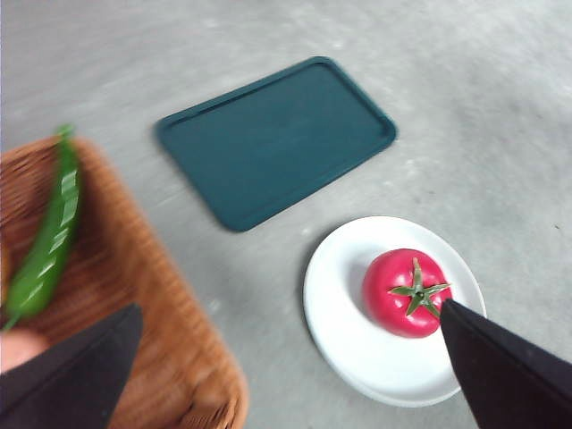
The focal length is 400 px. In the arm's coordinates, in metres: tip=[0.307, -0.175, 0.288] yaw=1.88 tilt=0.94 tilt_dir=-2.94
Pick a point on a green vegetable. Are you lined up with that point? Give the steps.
Green vegetable: pixel (34, 281)
Spot straight below the gripper: (251, 420)
Offset right in the picture: about -0.179 m
Offset up in the picture: about 0.092 m
Picture right, in the arm's axes = (cos(yaw), sin(yaw)) = (cos(1.88), sin(1.88)) = (-0.304, 0.953)
Picture up, in the arm's axes = (-sin(yaw), cos(yaw)) = (-0.953, -0.304)
Move = offset right * picture right + offset up * picture up = -0.179 * (-0.304, 0.953) + 0.092 * (-0.953, -0.304) = (-0.033, -0.199) m
Target = tip + move = (0.307, -0.175) + (-0.033, -0.199) = (0.274, -0.374) m
Length of the move = sqrt((-0.033)^2 + (-0.199)^2) = 0.202 m
Lined up (within 0.02 m)? 0.202 >= 0.02, so no
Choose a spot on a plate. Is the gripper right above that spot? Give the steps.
Plate: pixel (399, 371)
Spot straight below the gripper: (251, 420)
Offset right in the picture: about 0.138 m
Offset up in the picture: about 0.043 m
Picture right, in the arm's axes = (cos(yaw), sin(yaw)) = (cos(1.88), sin(1.88)) = (-0.304, 0.953)
Picture up, in the arm's axes = (-sin(yaw), cos(yaw)) = (-0.953, -0.304)
Move = offset right * picture right + offset up * picture up = 0.138 * (-0.304, 0.953) + 0.043 * (-0.953, -0.304) = (-0.083, 0.118) m
Target = tip + move = (0.307, -0.175) + (-0.083, 0.118) = (0.224, -0.057) m
Length of the move = sqrt((-0.083)^2 + 0.118^2) = 0.144 m
Lined up (within 0.02 m)? 0.144 >= 0.02, so no
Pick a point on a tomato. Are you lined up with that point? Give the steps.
Tomato: pixel (406, 290)
Spot straight below the gripper: (251, 420)
Offset right in the picture: about 0.130 m
Offset up in the picture: about 0.098 m
Picture right, in the arm's axes = (cos(yaw), sin(yaw)) = (cos(1.88), sin(1.88)) = (-0.304, 0.953)
Picture up, in the arm's axes = (-sin(yaw), cos(yaw)) = (-0.953, -0.304)
Move = offset right * picture right + offset up * picture up = 0.130 * (-0.304, 0.953) + 0.098 * (-0.953, -0.304) = (-0.133, 0.094) m
Target = tip + move = (0.307, -0.175) + (-0.133, 0.094) = (0.174, -0.081) m
Length of the move = sqrt((-0.133)^2 + 0.094^2) = 0.163 m
Lined up (within 0.02 m)? 0.163 >= 0.02, so no
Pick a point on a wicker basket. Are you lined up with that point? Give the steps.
Wicker basket: pixel (185, 383)
Spot straight below the gripper: (251, 420)
Offset right in the picture: about -0.057 m
Offset up in the picture: about 0.026 m
Picture right, in the arm's axes = (cos(yaw), sin(yaw)) = (cos(1.88), sin(1.88)) = (-0.304, 0.953)
Picture up, in the arm's axes = (-sin(yaw), cos(yaw)) = (-0.953, -0.304)
Move = offset right * picture right + offset up * picture up = -0.057 * (-0.304, 0.953) + 0.026 * (-0.953, -0.304) = (-0.007, -0.062) m
Target = tip + move = (0.307, -0.175) + (-0.007, -0.062) = (0.300, -0.237) m
Length of the move = sqrt((-0.007)^2 + (-0.062)^2) = 0.062 m
Lined up (within 0.02 m)? 0.062 >= 0.02, so no
